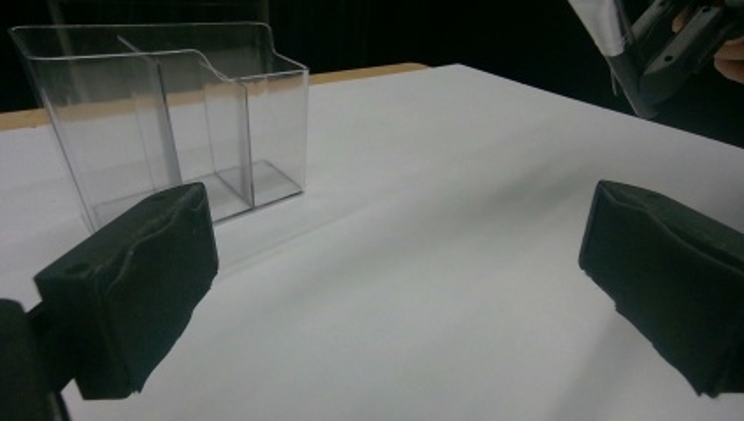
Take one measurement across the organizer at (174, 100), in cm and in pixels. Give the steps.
Real span: about 12.3 cm
Opposite edges: (55, 128), (306, 123)
Apparent span = sqrt((306 - 55)^2 + (128 - 123)^2) = 251 px
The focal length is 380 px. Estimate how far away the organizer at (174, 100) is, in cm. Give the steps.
Distance = focal length * real span / apparent span = 380 * 12.3 / 251 = 18.6 cm
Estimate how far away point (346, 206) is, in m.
0.265
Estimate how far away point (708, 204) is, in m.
0.326
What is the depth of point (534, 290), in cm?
21.4
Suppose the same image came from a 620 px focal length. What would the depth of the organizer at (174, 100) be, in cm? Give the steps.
Distance = focal length * real span / apparent span = 620 * 12.3 / 251 = 30.4 cm
